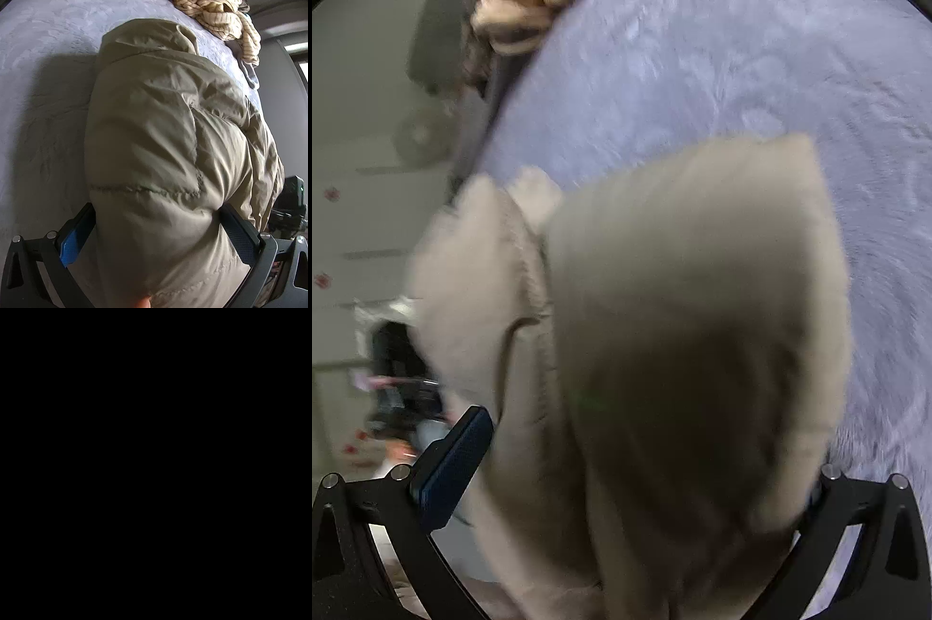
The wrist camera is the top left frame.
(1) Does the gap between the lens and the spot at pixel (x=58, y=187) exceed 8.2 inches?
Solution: no
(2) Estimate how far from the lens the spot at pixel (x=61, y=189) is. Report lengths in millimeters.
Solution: 98 millimeters
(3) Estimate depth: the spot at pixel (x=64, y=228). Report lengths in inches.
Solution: 2.6 inches
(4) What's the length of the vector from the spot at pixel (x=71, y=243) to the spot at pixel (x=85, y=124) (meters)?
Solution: 0.100 meters
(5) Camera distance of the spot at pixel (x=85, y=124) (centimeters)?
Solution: 12.3 centimeters
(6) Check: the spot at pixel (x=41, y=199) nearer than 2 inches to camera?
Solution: no
